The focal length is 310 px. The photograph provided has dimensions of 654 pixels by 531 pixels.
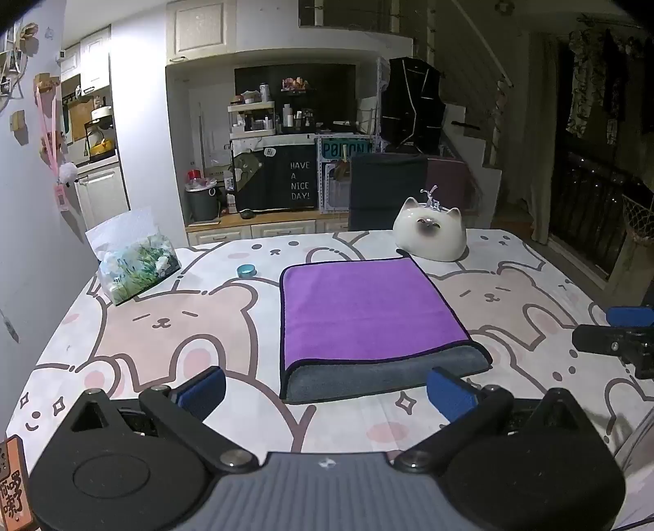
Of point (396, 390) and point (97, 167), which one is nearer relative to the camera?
point (396, 390)

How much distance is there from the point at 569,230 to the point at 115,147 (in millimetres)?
4113

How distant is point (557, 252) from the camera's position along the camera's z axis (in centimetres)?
240.2

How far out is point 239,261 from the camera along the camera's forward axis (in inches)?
25.79

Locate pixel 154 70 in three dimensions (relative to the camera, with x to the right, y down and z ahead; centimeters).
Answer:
(-114.9, -152.6, 136.5)

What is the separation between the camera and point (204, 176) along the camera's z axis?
2.268m

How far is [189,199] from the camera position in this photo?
6.819 feet

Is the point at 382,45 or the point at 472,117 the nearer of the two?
the point at 382,45

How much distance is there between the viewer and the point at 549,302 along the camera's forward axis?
53.2 cm

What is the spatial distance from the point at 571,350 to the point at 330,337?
440 mm

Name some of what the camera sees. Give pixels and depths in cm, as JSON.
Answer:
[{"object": "bear-print cloth", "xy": [172, 327], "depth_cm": 47.7}, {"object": "small teal cap", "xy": [246, 270], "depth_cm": 61.4}, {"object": "white cat-shaped ceramic", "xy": [429, 237], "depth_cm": 63.5}, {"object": "tissue pack", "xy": [131, 266], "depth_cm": 53.2}, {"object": "purple towel", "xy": [364, 311], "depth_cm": 51.0}]

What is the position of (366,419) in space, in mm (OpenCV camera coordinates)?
(49, 146, 347)

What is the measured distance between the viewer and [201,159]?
7.223 ft

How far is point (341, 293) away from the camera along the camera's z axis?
54.8 centimetres

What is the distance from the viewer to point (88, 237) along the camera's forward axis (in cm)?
47.4

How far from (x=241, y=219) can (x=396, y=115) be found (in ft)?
4.517

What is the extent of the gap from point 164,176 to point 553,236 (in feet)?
11.759

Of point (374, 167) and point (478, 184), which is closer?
point (374, 167)
